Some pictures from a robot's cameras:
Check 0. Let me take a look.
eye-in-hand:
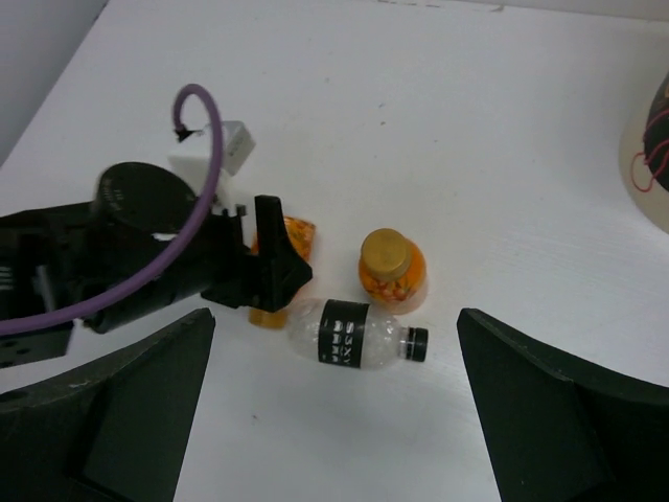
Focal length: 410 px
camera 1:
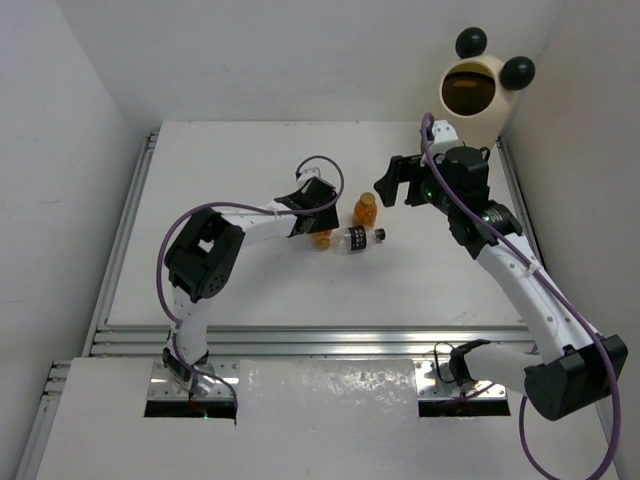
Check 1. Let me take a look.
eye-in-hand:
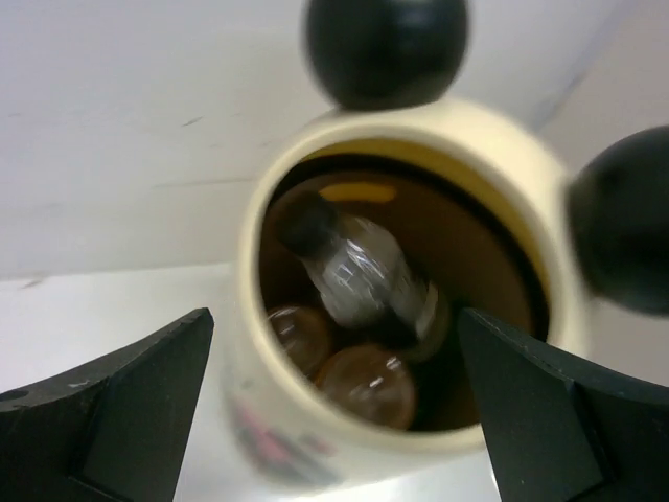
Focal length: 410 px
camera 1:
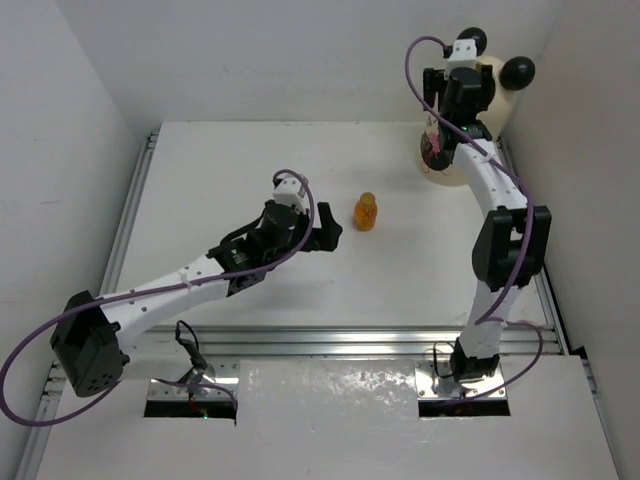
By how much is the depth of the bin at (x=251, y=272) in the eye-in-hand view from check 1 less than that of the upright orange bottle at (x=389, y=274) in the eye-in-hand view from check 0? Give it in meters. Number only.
0.143
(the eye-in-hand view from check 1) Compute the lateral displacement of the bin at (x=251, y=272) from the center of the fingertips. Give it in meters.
0.037 to the left
